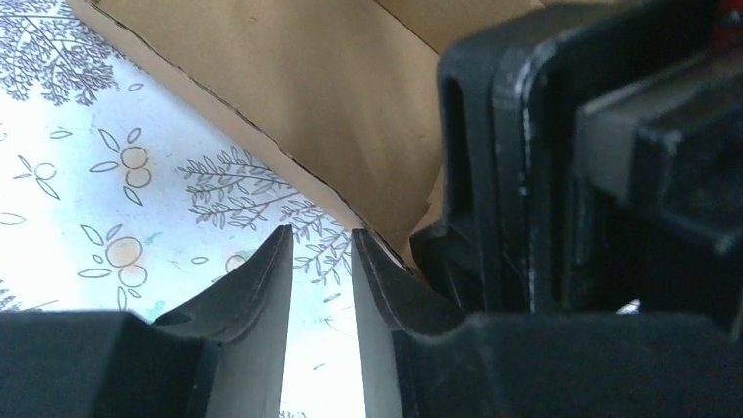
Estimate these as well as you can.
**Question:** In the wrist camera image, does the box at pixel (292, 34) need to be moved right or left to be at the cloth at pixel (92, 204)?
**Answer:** left

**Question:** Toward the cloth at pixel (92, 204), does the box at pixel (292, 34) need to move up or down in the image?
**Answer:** down

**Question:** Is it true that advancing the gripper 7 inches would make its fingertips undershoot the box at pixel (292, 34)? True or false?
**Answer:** false

